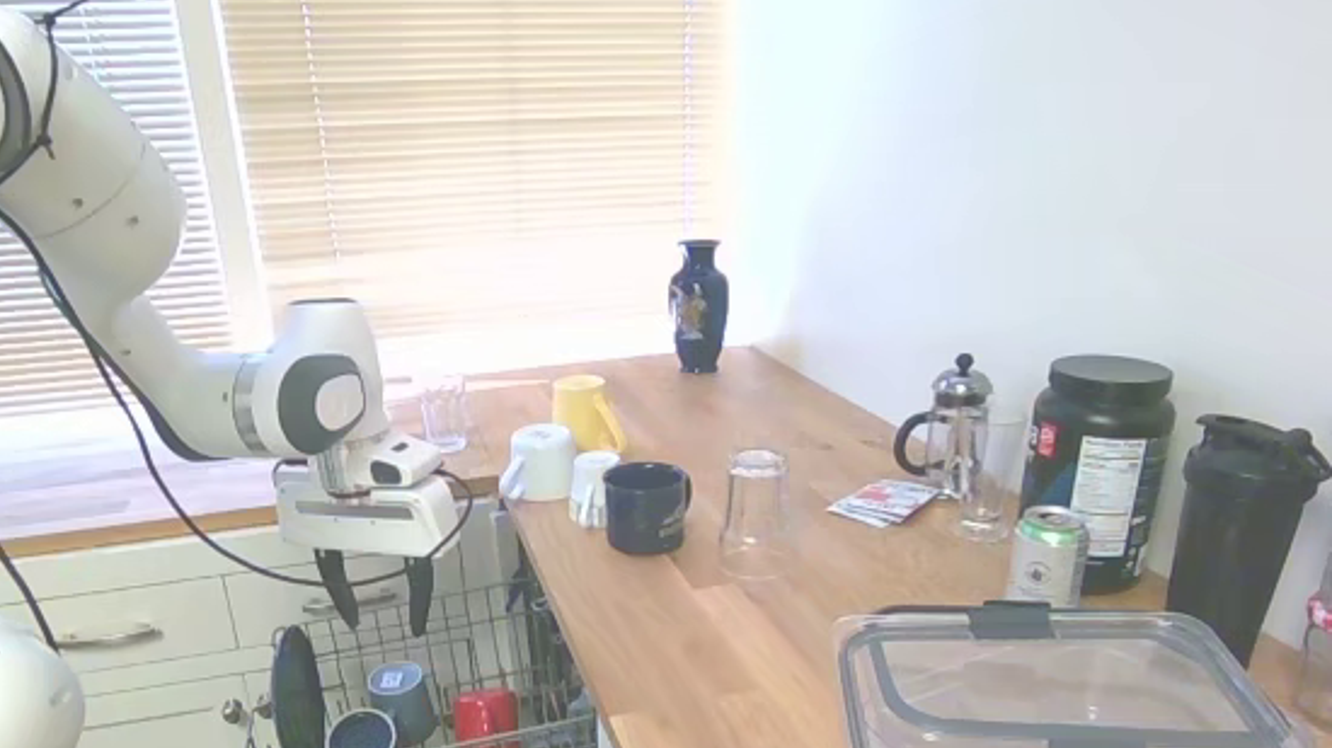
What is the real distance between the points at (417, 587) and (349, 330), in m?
0.27
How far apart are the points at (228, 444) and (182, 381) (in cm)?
6.8
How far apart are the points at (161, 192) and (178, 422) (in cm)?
24.8
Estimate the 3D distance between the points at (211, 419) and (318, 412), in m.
0.10
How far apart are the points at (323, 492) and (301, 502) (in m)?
0.04
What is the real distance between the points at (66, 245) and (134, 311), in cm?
14.9
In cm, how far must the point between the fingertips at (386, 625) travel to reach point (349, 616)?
4.2
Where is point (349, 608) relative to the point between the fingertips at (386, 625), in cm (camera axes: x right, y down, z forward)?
-4.0, -1.8, 0.6
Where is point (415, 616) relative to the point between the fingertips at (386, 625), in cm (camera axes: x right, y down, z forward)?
3.7, -1.5, -3.6
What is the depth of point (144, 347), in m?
0.79
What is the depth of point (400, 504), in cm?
93.2
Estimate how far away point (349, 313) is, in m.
0.88
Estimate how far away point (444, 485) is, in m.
0.94
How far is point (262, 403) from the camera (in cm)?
80.0
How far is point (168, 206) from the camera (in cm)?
64.7
